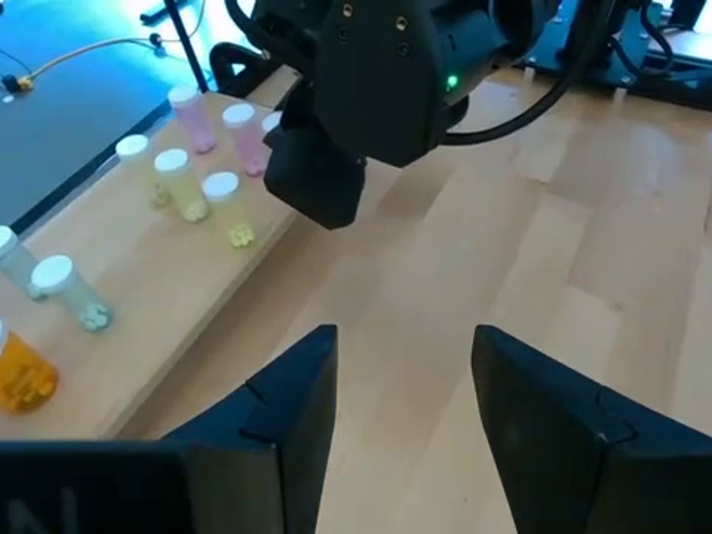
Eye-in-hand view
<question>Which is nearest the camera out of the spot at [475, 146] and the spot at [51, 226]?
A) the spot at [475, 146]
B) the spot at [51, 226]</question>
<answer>B</answer>
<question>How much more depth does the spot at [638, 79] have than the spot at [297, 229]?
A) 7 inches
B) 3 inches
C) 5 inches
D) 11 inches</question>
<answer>B</answer>
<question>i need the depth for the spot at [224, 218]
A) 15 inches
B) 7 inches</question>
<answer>A</answer>
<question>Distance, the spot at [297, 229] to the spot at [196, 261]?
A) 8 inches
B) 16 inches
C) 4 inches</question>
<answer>C</answer>
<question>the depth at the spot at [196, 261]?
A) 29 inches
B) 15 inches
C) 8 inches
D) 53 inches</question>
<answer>B</answer>
